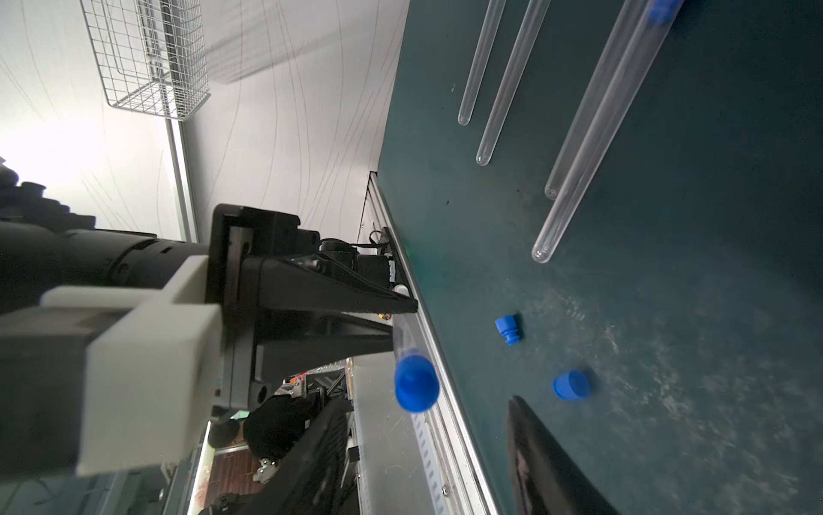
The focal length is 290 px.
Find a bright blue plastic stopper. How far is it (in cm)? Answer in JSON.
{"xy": [572, 389], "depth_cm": 17.5}
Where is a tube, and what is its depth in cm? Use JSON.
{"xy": [632, 67], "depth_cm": 16.7}
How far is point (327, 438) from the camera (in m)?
0.080
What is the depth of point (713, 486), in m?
0.128
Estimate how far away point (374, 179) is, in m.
0.674
